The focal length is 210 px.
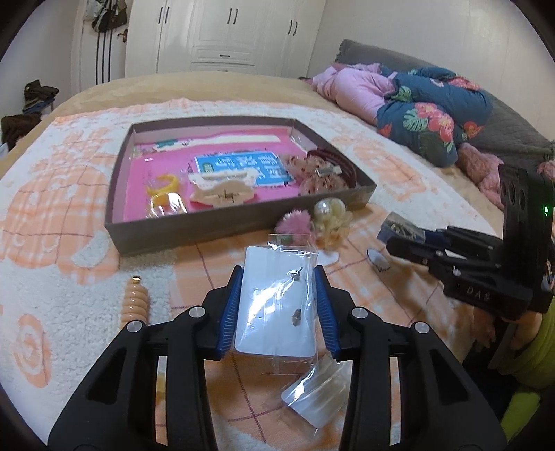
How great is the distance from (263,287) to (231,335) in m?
0.032

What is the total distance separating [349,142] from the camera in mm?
455

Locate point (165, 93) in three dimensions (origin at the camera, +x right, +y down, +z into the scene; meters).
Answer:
(-0.382, -0.434, 0.562)

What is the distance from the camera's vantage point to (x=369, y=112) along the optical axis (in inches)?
28.75

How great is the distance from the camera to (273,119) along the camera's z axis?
0.366m

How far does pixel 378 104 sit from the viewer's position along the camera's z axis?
0.717 metres

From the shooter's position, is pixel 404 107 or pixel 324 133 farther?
pixel 404 107

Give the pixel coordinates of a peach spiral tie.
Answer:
(135, 302)

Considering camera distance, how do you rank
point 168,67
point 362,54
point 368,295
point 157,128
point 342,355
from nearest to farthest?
point 342,355 < point 368,295 < point 157,128 < point 362,54 < point 168,67

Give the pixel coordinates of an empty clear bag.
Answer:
(319, 389)

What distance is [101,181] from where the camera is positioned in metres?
0.198

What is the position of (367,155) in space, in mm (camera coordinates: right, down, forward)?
(199, -145, 427)

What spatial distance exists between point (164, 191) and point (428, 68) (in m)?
1.296

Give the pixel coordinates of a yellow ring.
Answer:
(163, 184)

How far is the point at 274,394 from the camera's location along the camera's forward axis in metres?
0.098

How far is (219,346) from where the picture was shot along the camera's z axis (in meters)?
0.064

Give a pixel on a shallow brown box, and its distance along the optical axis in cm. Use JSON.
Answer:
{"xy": [215, 229], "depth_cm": 17.7}

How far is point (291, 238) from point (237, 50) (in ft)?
8.928

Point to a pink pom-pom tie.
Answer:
(295, 222)

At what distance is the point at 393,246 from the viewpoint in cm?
16.4

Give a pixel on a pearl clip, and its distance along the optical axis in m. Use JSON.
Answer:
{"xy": [330, 212], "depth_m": 0.196}

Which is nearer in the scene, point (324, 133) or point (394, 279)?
point (394, 279)

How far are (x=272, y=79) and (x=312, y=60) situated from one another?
1685 mm
